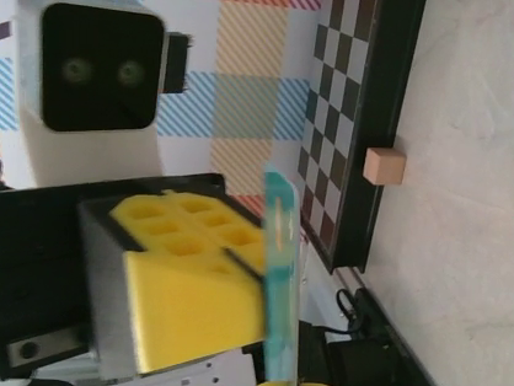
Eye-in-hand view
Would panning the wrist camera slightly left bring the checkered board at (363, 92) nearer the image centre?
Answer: no
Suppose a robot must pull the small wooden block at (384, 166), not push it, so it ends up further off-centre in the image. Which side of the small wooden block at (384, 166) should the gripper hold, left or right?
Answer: right
